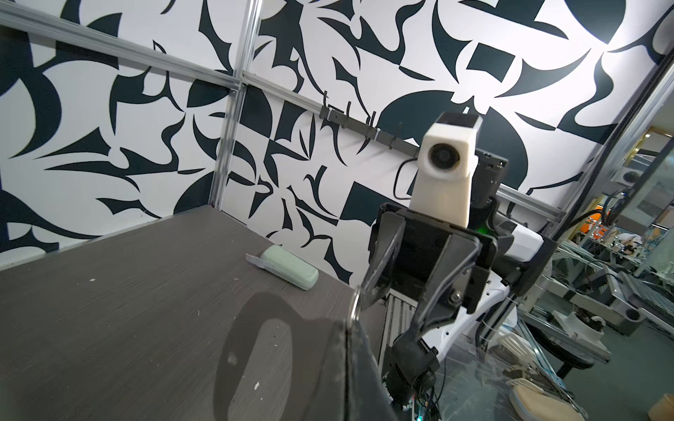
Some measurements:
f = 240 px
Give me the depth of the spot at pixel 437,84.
Approximately 64.0 centimeters.
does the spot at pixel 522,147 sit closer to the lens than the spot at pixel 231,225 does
Yes.
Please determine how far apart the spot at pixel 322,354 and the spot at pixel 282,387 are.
Approximately 11.0 centimeters.
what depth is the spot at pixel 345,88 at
Approximately 70.7 centimeters.
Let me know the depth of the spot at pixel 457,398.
Approximately 54.8 centimeters.
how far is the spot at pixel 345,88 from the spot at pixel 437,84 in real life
Approximately 25.7 centimeters.
